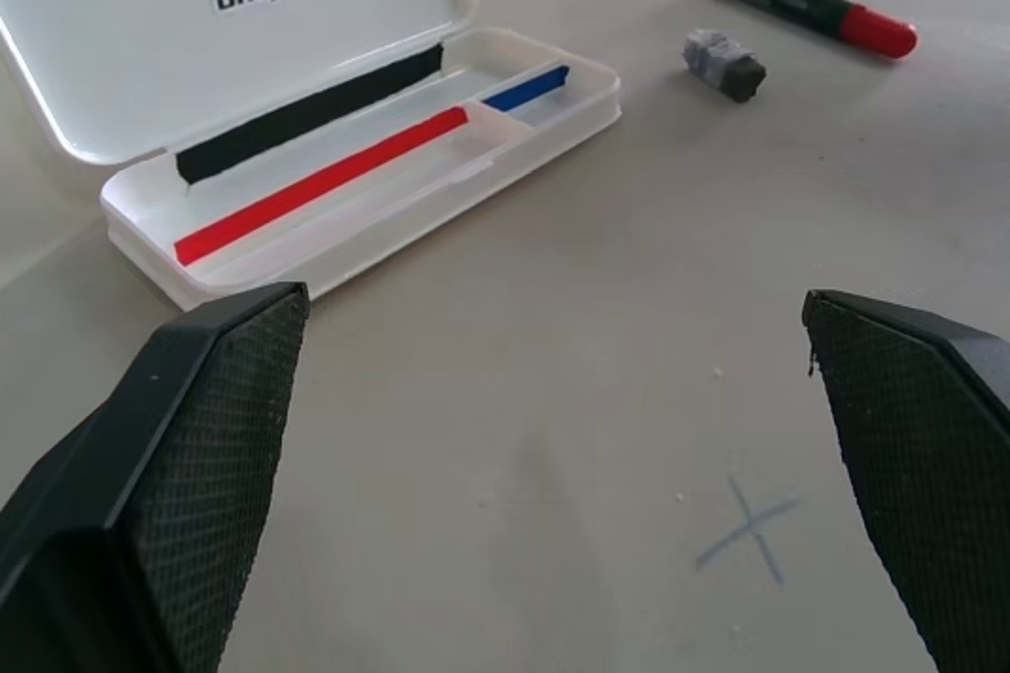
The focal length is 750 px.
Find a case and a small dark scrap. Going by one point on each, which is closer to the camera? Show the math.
Case: pixel (216, 8), depth ≈ 28.1 cm
Small dark scrap: pixel (721, 63), depth ≈ 33.6 cm
Compare the depths: 28.1 < 33.6
Closer: case
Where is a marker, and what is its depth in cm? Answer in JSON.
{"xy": [821, 12], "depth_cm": 39.7}
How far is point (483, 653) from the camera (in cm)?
15.4
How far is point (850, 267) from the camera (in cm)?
24.7
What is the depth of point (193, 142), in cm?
28.1
